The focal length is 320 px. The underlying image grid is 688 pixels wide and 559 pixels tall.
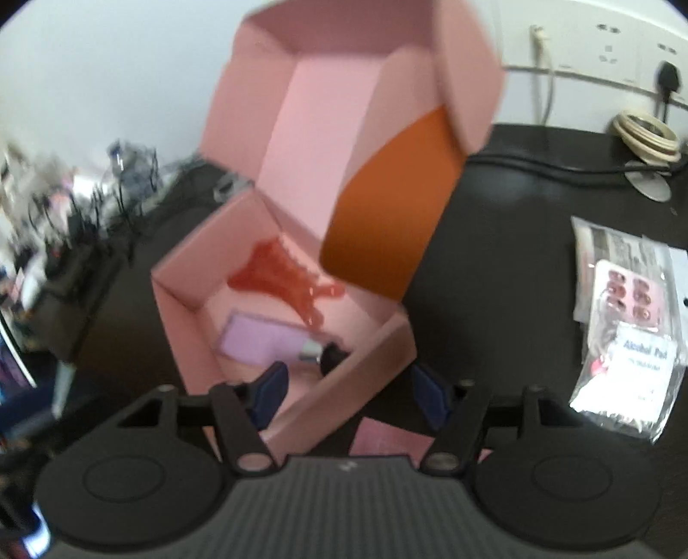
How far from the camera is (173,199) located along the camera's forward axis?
41.6 centimetres

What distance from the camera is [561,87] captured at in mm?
236

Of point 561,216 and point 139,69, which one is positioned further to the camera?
point 139,69

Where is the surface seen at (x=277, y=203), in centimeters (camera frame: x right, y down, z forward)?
(-5.1, -6.4, 21.8)

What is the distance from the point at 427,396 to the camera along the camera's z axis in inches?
4.31

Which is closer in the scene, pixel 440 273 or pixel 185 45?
pixel 440 273

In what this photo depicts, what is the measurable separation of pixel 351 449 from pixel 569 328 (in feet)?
0.508

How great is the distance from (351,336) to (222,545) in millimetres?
179

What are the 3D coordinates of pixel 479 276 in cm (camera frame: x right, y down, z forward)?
(9.0, -1.1, 20.6)

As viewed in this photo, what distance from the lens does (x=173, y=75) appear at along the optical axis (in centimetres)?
34.1

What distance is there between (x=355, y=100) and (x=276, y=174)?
0.272ft

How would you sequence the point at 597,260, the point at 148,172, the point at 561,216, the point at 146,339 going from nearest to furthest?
1. the point at 597,260
2. the point at 561,216
3. the point at 146,339
4. the point at 148,172

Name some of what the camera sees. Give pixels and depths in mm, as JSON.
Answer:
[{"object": "counter", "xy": [494, 258], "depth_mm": 210}, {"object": "scraper", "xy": [284, 274], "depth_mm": 247}, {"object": "tube", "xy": [274, 339], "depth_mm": 222}, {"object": "pink sheet", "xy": [387, 436], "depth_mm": 169}]

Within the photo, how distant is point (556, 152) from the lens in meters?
0.249

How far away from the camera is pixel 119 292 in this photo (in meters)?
0.340

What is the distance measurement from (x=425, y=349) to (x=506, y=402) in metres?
0.110

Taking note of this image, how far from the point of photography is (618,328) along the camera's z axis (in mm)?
131

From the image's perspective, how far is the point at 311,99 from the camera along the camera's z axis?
0.593 feet
